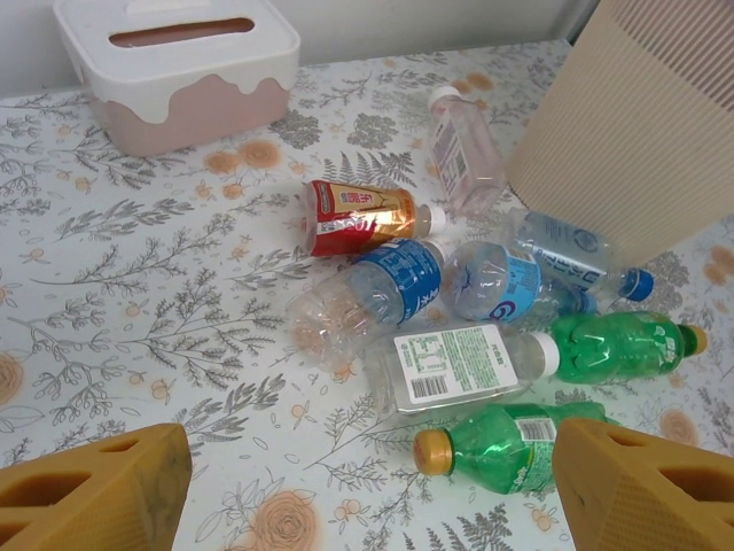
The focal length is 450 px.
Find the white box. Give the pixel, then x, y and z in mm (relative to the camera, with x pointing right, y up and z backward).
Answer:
[178,69], at (-153, 171, -372)

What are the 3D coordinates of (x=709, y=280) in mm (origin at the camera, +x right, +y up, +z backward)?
(422, -6, -543)

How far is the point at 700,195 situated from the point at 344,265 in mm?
317

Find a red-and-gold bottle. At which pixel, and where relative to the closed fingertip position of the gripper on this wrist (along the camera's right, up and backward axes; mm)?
[358,216], offset (-5, 85, -286)

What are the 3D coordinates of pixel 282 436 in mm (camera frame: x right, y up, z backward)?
(-58, -117, -327)

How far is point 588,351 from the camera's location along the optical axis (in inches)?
14.88

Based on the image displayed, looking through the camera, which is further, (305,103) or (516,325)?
(305,103)

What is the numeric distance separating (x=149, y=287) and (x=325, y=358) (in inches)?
6.02

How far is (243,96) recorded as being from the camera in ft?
1.407

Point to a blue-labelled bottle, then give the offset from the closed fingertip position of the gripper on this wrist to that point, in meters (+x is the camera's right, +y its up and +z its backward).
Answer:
[396, 285], offset (0.024, 0.028, -0.255)

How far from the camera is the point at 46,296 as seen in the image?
0.336m

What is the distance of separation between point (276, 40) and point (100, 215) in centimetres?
22.8

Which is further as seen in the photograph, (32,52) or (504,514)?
(32,52)

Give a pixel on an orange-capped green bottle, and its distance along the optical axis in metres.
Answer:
(505, 442), 0.307 metres

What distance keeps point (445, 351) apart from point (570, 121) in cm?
26.5

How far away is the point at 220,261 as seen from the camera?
38.8 cm

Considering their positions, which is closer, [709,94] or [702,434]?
[709,94]

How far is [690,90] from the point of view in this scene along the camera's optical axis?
0.344m

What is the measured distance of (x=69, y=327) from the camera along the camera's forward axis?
1.077ft

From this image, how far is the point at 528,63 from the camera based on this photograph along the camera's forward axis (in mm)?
708

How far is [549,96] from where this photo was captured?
453 mm

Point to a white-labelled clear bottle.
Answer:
(453, 365)

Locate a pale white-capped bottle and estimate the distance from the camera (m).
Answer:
[462,149], 0.456 m
